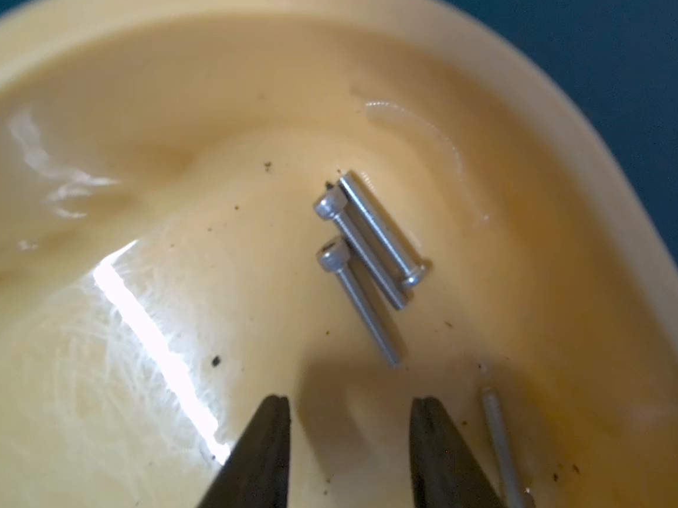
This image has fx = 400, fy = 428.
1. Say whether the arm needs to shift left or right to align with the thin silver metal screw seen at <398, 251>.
Right.
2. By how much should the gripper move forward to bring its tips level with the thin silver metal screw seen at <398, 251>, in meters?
Around 0.028 m.
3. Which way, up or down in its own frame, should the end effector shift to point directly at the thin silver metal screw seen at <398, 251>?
Up.
